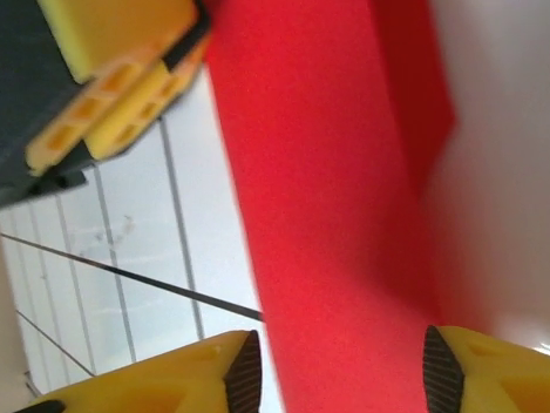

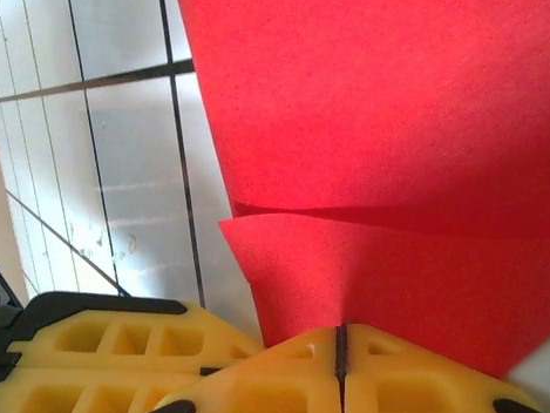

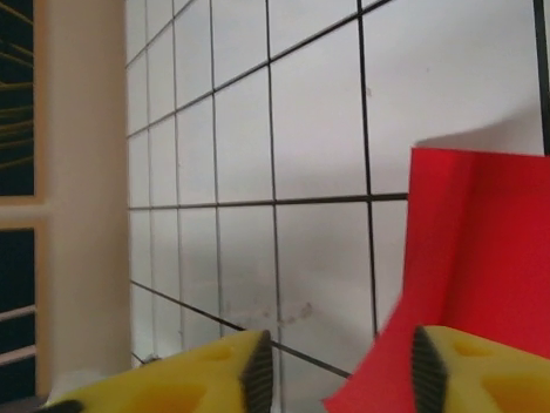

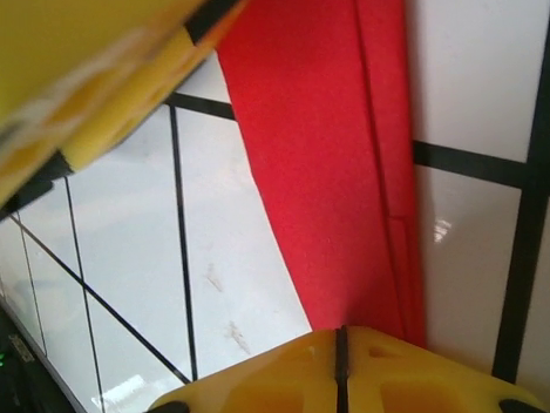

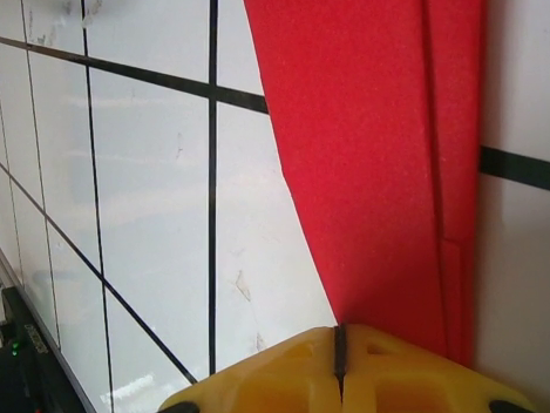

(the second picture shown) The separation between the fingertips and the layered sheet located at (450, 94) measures 5.6 cm.
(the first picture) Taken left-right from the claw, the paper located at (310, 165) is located 0.8 cm left.
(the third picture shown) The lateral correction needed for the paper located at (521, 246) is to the right.
